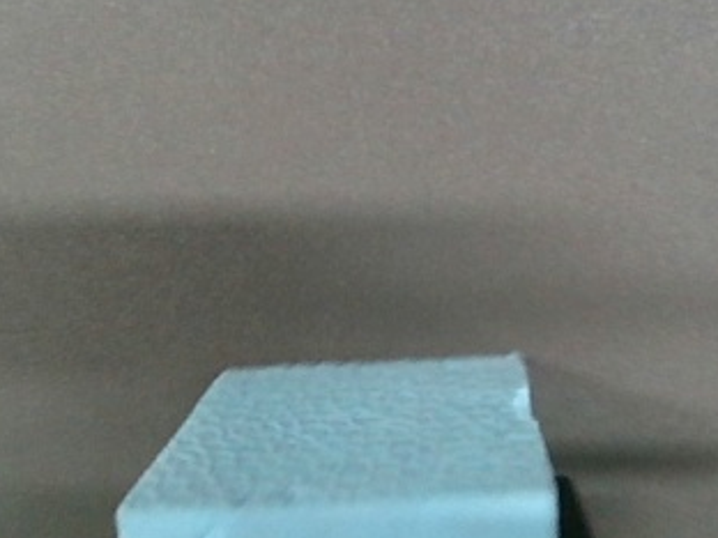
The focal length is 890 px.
The distance between the camera and pixel (63, 359) comes out to 17.8 cm.
As the crow flies, pixel (12, 120) to pixel (505, 37) is 9.3 cm.
In this image, the depth of pixel (279, 417) is roughly 14.4 cm.
